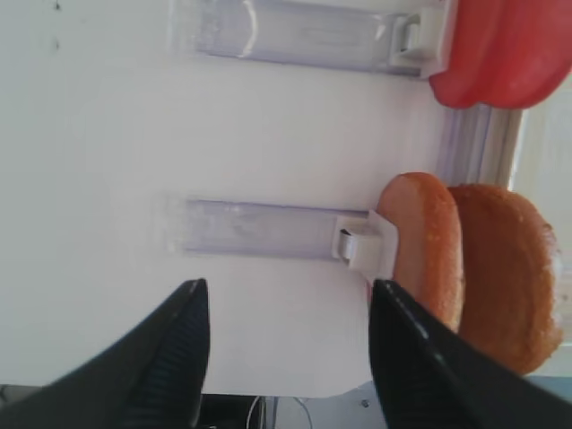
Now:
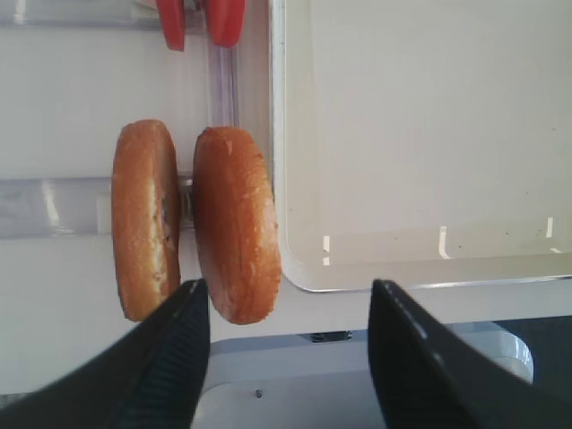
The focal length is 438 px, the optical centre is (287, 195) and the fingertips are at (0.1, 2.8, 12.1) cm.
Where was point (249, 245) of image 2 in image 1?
[542, 315]
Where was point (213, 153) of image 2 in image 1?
[489, 214]
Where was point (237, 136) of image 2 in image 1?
[520, 203]
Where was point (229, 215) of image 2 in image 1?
[515, 281]
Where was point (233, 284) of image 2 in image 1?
[505, 344]
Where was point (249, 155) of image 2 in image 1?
[539, 225]
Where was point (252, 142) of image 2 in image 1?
[535, 209]
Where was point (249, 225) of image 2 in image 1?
[544, 296]
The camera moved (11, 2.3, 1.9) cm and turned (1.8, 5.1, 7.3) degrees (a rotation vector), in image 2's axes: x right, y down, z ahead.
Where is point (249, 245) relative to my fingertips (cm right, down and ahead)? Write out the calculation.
Match in image 1: (542, 315)
Lens distortion: small
Without the rotation = (542, 315) rotated by (-1.8, -5.1, -7.3) degrees = (507, 294)
Shift in x = 507 − 249 = 258 px
Pixels from centre = 507 − 287 = 220 px
Depth = (focal length × move right − pixels from centre × move ahead) ÷ shift = (438 × 11 − 220 × 1.9) ÷ 258 = (4818 − 418) ÷ 258 = 4400 ÷ 258 = 17.1 cm
Right of the camera = (x − centre x) × depth ÷ focal length = (249 − 287) × 17.1 ÷ 438 = -1.5 cm
Down from the camera = (y − centre y) × depth ÷ focal length = (245 − 195) × 17.1 ÷ 438 = 2.0 cm
Offset = (right, down, depth) − fingertips = (-1.5, 2.0, 17.1) − (0.1, 2.8, 12.1) = (-1.6, -0.8, 5.0) cm
Is that point where the fingertips would close? no
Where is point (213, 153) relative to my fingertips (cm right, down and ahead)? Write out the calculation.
Match in image 1: (489, 214)
Lens distortion: small
Without the rotation = (489, 214) rotated by (-1.8, -5.1, -7.3) degrees = (445, 204)
Shift in x = 445 − 213 = 232 px
Pixels from centre = 445 − 287 = 158 px
Depth = (focal length × move right − pixels from centre × move ahead) ÷ shift = (438 × 11 − 158 × 1.9) ÷ 232 = (4818 − 300.2) ÷ 232 = 4517.8 ÷ 232 = 19.5 cm
Right of the camera = (x − centre x) × depth ÷ focal length = (213 − 287) × 19.5 ÷ 438 = -3.3 cm
Down from the camera = (y − centre y) × depth ÷ focal length = (153 − 195) × 19.5 ÷ 438 = -1.9 cm
Offset = (right, down, depth) − fingertips = (-3.3, -1.9, 19.5) − (0.1, 2.8, 12.1) = (-3.4, -4.7, 7.4) cm
Is that point where the fingertips would close? no
